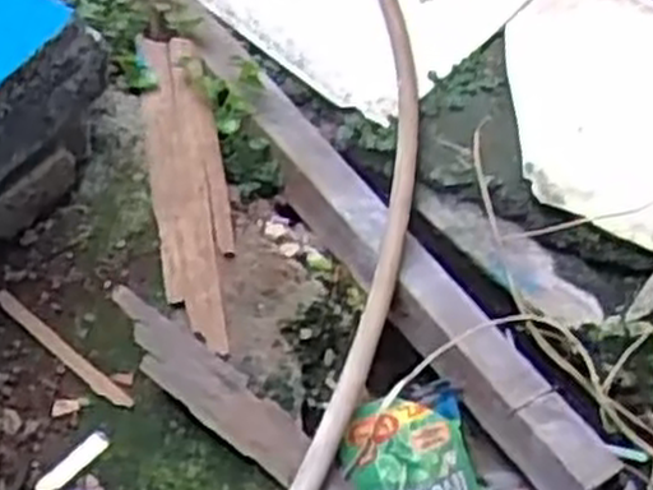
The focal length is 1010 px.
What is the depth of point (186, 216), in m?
0.85
